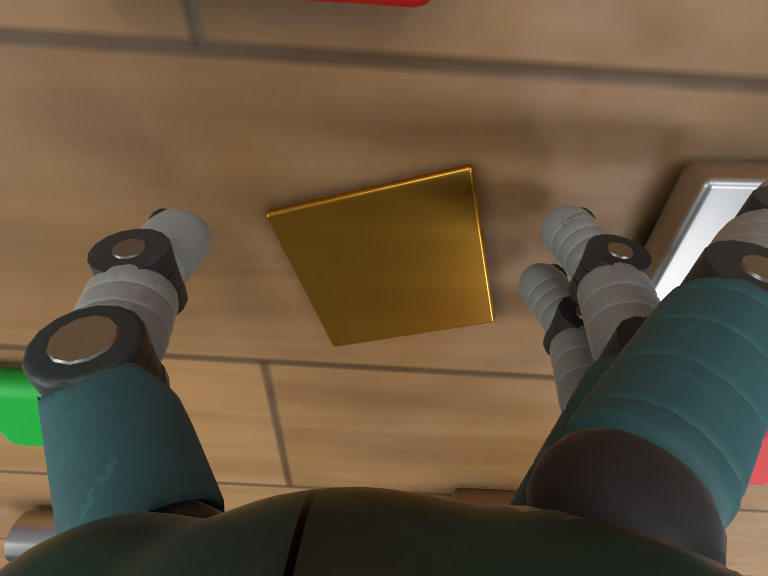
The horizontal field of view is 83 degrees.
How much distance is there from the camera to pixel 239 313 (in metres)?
0.194

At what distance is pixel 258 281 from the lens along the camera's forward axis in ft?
0.594

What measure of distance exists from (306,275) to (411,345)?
6.3 centimetres

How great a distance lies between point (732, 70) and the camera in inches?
4.84

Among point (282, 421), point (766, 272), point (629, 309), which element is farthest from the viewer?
point (282, 421)

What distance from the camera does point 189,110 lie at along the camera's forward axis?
13.5 cm

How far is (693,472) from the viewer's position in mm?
45

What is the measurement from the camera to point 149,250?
4.66 inches

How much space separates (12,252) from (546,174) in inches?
8.15

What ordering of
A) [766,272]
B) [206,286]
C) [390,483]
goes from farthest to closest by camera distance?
[390,483]
[206,286]
[766,272]

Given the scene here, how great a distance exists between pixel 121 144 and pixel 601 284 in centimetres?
15.2

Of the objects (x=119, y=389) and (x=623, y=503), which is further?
(x=119, y=389)

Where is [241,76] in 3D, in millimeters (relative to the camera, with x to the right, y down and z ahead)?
(-42, -62, 128)

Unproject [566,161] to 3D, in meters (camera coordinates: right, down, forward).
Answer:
(0.060, -0.041, 0.142)

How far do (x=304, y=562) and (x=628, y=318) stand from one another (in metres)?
0.087

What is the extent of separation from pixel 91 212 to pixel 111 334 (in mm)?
92

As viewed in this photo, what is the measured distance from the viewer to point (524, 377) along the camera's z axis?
21.8 centimetres

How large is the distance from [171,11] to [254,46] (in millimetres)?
23

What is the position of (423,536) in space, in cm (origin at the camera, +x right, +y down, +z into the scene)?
(0.3, 2.0, 3.5)

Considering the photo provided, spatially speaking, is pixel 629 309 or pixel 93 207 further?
pixel 93 207

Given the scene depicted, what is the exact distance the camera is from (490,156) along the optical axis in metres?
0.142

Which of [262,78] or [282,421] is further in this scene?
[282,421]

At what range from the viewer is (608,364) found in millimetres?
87
